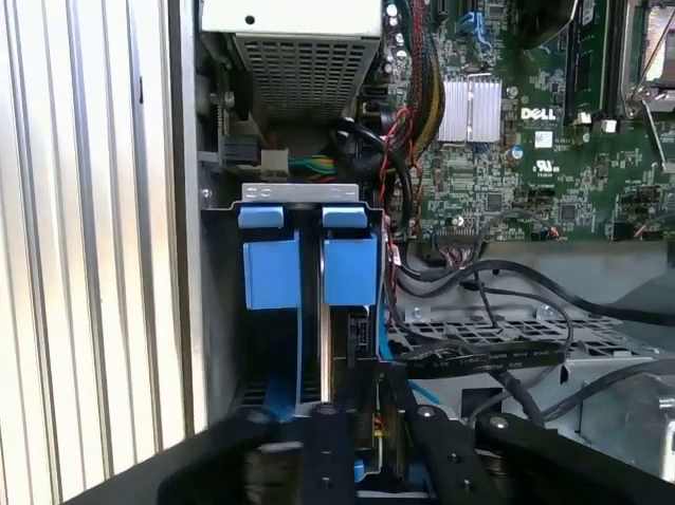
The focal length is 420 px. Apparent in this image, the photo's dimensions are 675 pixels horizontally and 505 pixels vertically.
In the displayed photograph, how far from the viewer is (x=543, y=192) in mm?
304

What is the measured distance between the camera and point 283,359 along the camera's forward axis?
28.5cm

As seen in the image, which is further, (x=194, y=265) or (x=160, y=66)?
(x=160, y=66)

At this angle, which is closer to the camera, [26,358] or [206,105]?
[206,105]

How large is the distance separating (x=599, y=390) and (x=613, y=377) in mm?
11

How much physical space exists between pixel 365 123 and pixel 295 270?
15.6cm

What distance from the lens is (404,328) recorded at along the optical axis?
11.27 inches

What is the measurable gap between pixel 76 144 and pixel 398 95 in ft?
0.748

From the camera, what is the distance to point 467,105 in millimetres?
292

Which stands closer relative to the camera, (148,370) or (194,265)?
(194,265)

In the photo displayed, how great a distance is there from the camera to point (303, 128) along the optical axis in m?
0.284

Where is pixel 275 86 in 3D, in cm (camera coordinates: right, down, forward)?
(-3.0, -8.1, 20.3)

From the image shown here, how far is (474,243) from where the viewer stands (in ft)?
1.000

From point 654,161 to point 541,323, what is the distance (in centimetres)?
15.1

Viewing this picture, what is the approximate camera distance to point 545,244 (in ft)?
1.069

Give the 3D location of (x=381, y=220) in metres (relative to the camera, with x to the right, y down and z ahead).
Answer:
(0.017, -0.013, 0.163)

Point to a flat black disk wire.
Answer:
[487, 358]

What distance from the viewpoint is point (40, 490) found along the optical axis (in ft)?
1.021
